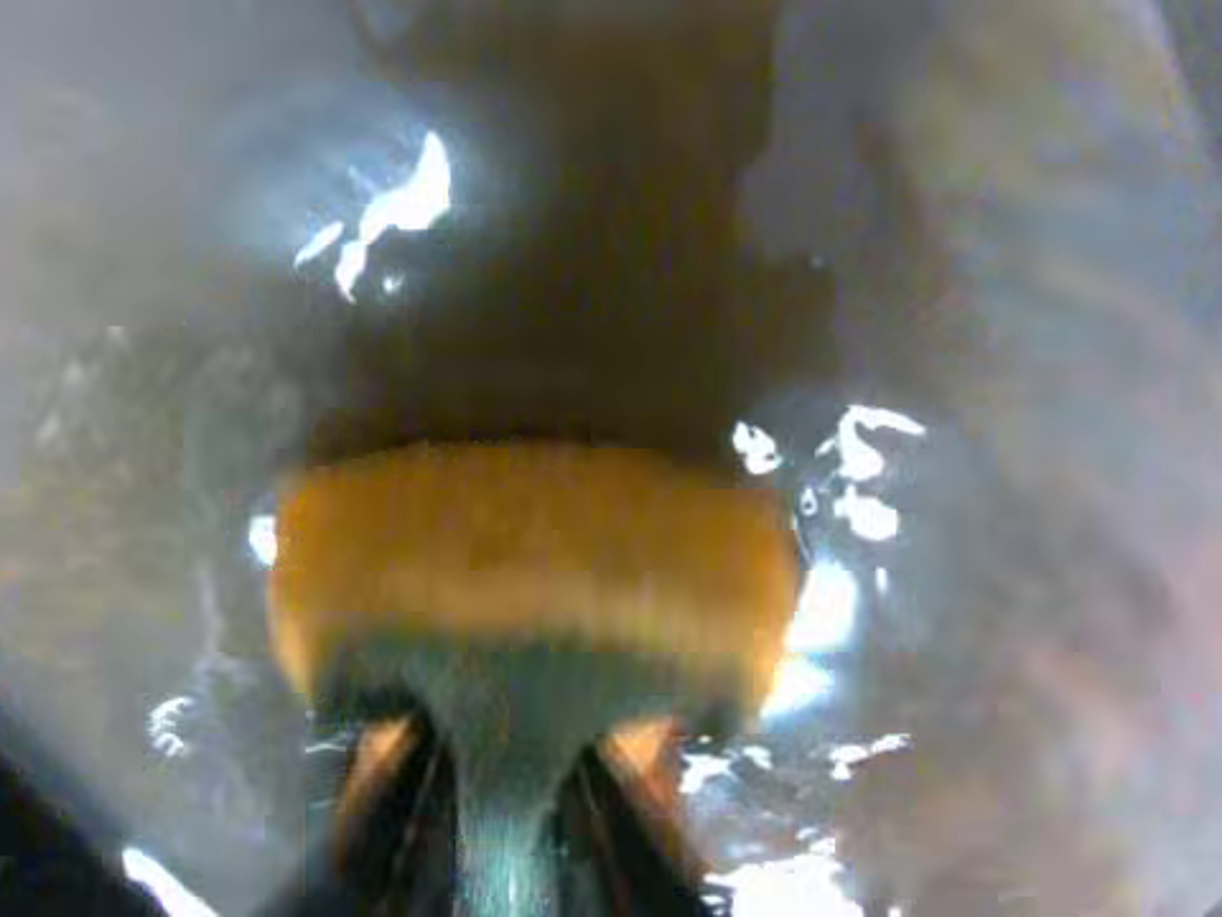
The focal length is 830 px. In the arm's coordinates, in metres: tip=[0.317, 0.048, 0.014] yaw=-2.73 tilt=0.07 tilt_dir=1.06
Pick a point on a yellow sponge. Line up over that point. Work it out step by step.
Yellow sponge: at (535, 574)
Going straight down, the gripper lands at: (500, 758)
Gap right in the picture ~ 0.004 m
Gap up in the picture ~ 0.024 m
Picture right, in the arm's axes = (cos(yaw), sin(yaw)) = (cos(-2.73), sin(-2.73)) = (-0.916, -0.400)
Picture up, in the arm's axes = (-sin(yaw), cos(yaw)) = (0.400, -0.916)
Move = gap right * picture right + gap up * picture up = 0.004 * (-0.916, -0.400) + 0.024 * (0.400, -0.916) = (0.006, -0.024) m
New position = tip + move = (0.317, 0.048) + (0.006, -0.024) = (0.323, 0.024) m
Length of the move = sqrt(0.006**2 + (-0.024)**2) = 0.025 m
Lined up before the move (within 0.02 m)? 0.025 >= 0.02, so no
